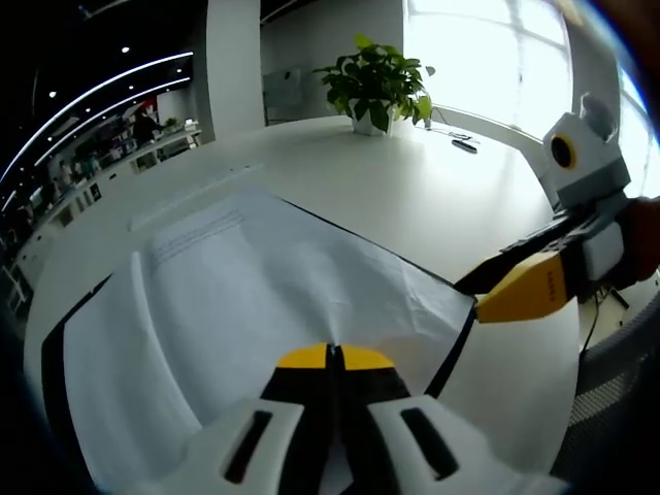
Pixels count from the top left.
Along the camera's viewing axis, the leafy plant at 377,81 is 49.3 centimetres out.
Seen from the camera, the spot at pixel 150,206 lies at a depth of 31.1 centimetres.
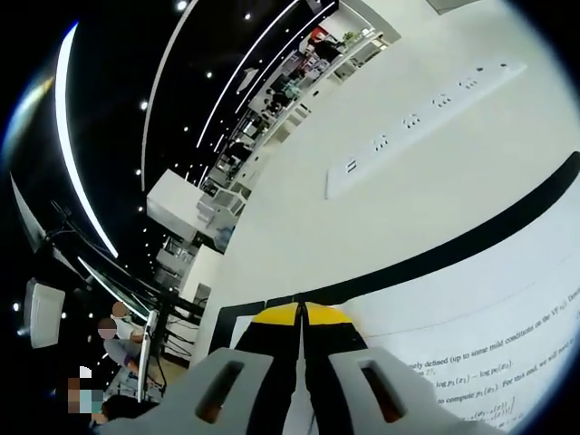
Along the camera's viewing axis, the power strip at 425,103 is 14.0 centimetres out.
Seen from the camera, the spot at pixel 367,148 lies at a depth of 19.7 centimetres.
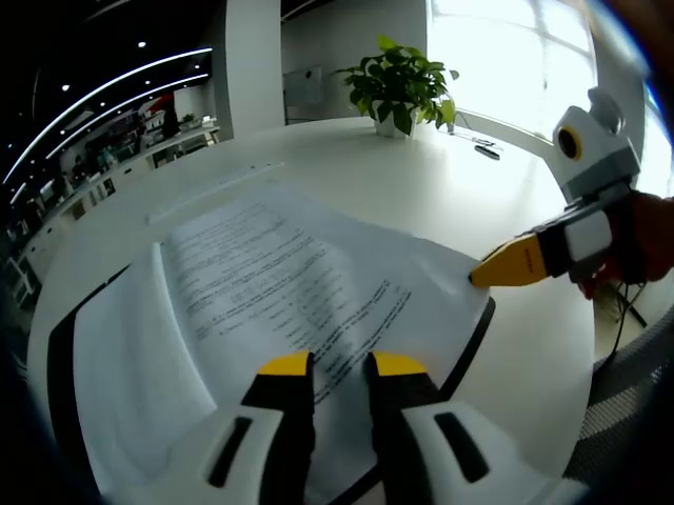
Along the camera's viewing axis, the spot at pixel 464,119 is 158.3 centimetres out.
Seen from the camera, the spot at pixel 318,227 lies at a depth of 22.4 centimetres.
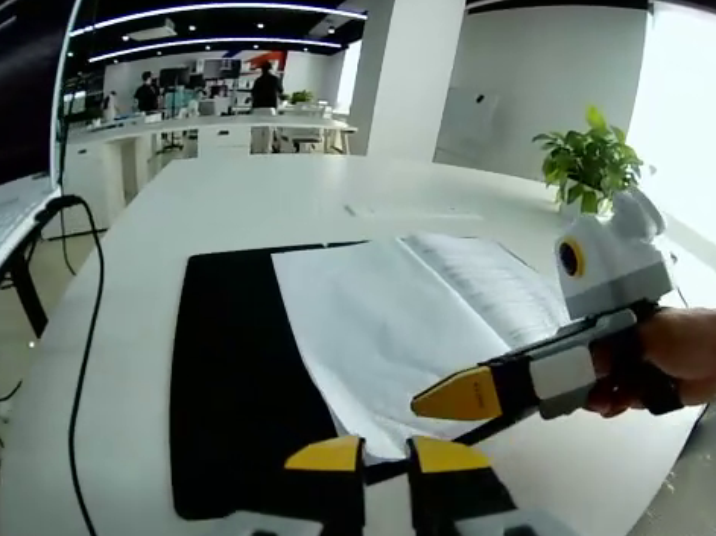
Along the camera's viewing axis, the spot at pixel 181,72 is 417.8 centimetres out.
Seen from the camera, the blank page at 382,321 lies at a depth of 30.2 centimetres.
